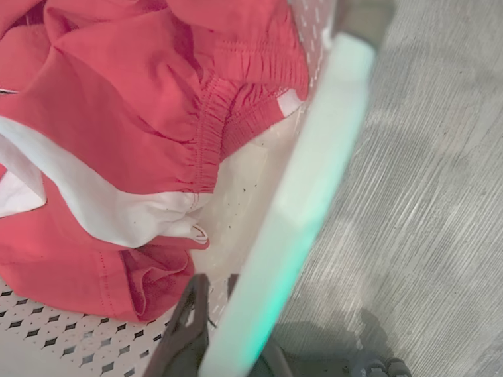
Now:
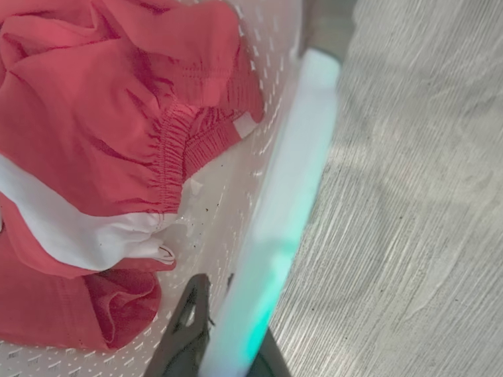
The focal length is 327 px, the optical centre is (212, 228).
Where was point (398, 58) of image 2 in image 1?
out of view
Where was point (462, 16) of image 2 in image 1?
out of view
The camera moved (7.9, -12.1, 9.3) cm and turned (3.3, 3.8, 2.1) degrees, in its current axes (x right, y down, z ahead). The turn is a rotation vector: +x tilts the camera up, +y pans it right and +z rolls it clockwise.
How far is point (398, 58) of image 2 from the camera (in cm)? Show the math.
Same point in image 1: out of view, so can't triangulate
Estimated depth ~ 19.5 cm
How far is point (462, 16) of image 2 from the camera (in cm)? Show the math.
Same point in image 1: out of view, so can't triangulate
Estimated depth ~ 18.3 cm
